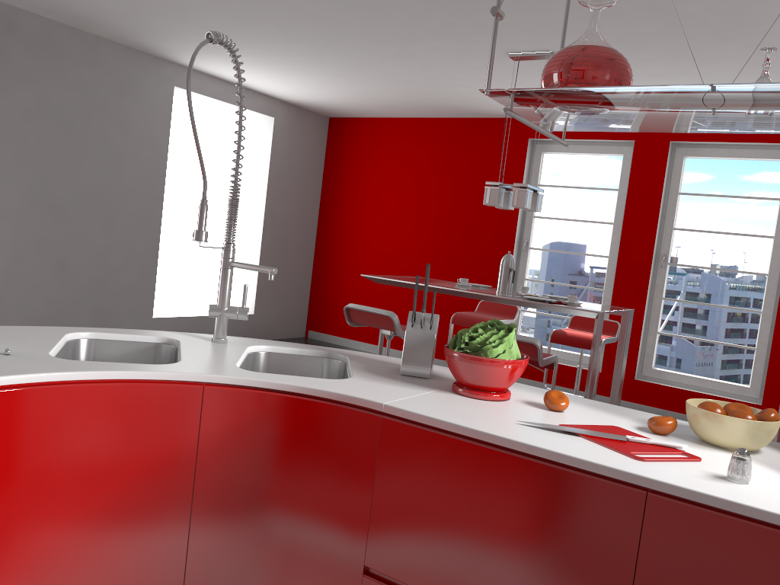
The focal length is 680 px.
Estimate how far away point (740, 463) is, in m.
1.28
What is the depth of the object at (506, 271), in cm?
457.3
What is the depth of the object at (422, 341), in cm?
200.1
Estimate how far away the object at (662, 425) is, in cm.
161.4
